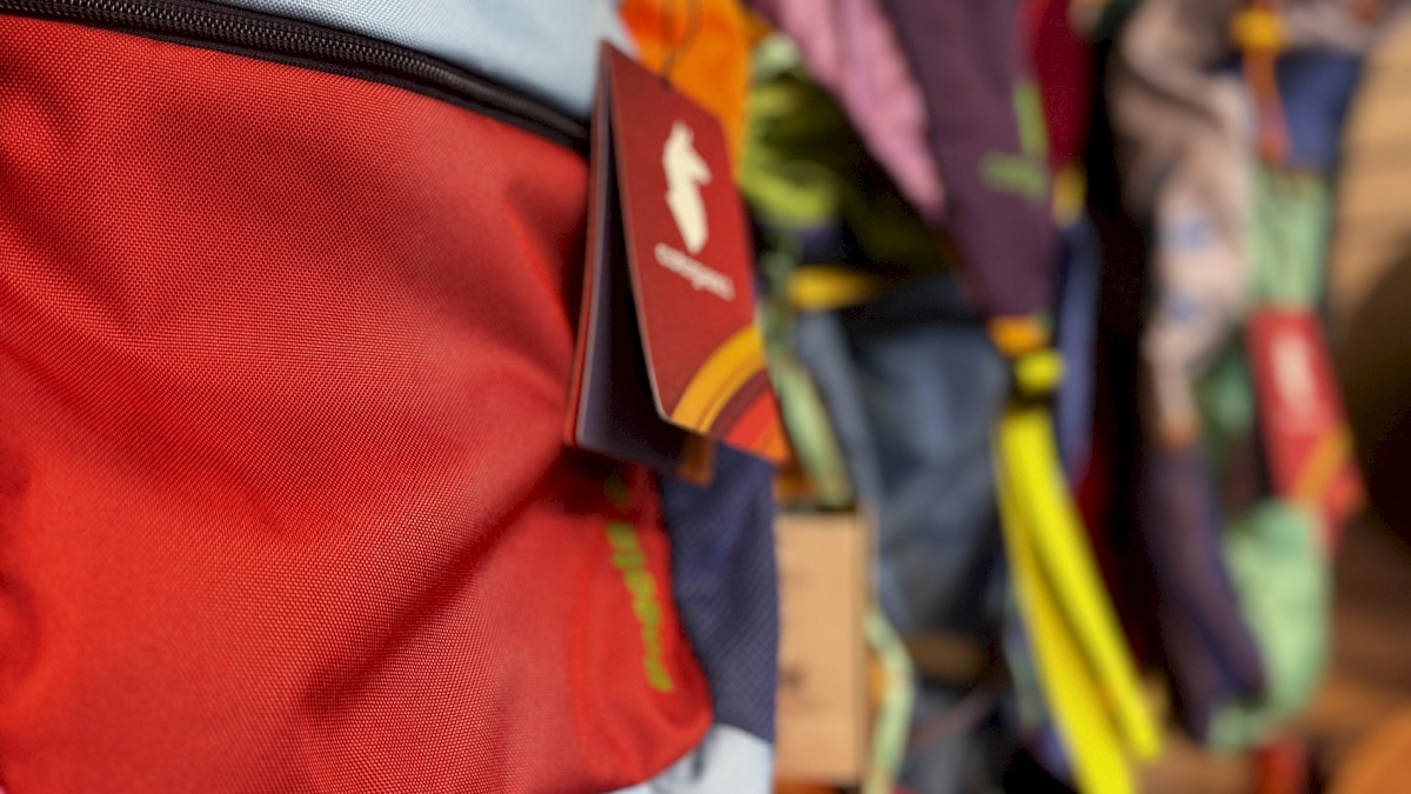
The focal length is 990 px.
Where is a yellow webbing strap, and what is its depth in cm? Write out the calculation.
Position in the image: (1067, 585)
Edges: (1000, 327), (1117, 793)
Size in pixels = √((1117 - 1000)² + (793 - 327)²) = 480 px
Real size ≈ 21.4 cm
Distance from the camera = focal length × real size / size in pixels = 990 × 21.4 / 480 = 44.1 cm
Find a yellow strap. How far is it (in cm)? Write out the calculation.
Position in the image: (1072, 567)
Edges: (1010, 406), (1145, 756)
Size in pixels = √((1145 - 1010)² + (756 - 406)²) = 375 px
Real size ≈ 16.6 cm
Distance from the camera = focal length × real size / size in pixels = 990 × 16.6 / 375 = 43.8 cm
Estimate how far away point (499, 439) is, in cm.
25.1
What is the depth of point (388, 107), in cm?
23.5
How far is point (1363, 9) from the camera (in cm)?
49.4
